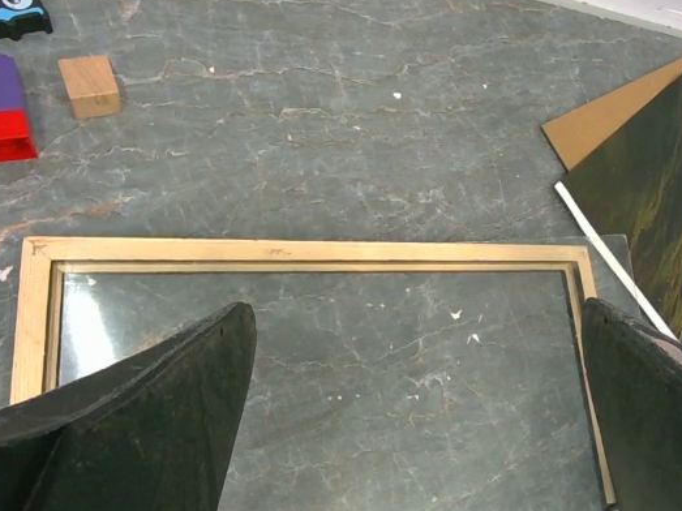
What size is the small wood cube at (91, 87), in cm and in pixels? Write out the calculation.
Physical size ≈ 3.8 cm
Endpoints: (82, 58), (100, 115)
Size in the image = √((100 - 82)² + (115 - 58)²) = 60 px
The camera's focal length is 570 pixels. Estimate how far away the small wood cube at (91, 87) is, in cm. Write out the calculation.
Distance = focal length × physical size / size in the image = 570 × 3.8 / 60 = 36.1 cm
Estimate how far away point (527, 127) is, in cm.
56.0
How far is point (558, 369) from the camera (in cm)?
49.1
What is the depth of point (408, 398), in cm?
42.9
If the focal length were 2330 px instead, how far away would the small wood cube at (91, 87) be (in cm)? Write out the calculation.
Distance = focal length × physical size / size in the image = 2330 × 3.8 / 60 = 147.6 cm
